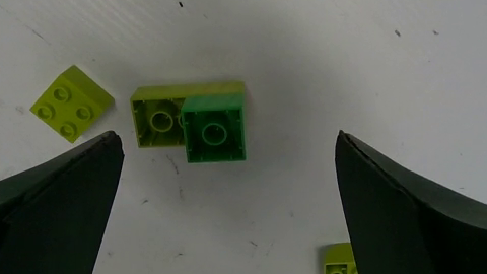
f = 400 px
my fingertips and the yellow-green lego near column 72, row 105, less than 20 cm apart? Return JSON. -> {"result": true}
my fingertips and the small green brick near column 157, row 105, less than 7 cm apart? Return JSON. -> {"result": false}
